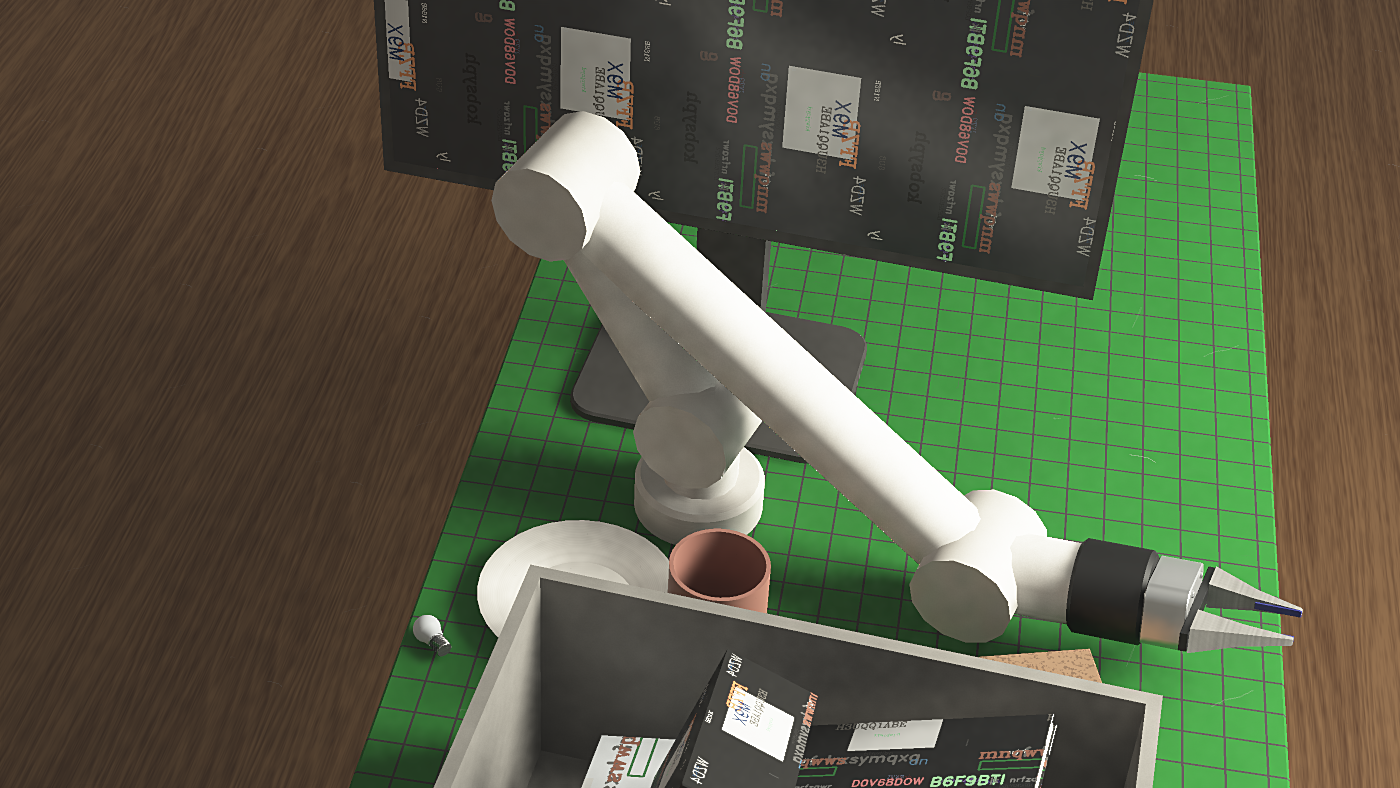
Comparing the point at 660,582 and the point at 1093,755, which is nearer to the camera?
the point at 1093,755

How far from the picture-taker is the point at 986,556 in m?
1.523

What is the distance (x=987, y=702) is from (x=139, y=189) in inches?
91.04

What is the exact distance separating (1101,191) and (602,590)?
0.495m

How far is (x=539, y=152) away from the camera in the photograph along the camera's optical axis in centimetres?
152.2

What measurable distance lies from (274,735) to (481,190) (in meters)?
1.113

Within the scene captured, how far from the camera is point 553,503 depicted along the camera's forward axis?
5.527ft

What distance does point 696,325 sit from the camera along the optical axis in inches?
60.31

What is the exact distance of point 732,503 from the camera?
1.642 metres

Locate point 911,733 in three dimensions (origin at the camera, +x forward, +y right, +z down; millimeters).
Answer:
(1349, 130, 208)

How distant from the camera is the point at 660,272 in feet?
5.015

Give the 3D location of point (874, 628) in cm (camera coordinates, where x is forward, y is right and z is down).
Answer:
(160.0, 12.7, 17.0)

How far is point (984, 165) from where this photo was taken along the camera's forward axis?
1609 millimetres

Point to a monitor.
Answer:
(793, 132)

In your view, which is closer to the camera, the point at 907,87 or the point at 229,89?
the point at 907,87

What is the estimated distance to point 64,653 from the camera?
2.645 metres

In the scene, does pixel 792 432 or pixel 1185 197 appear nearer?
pixel 792 432

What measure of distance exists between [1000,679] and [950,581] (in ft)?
0.627
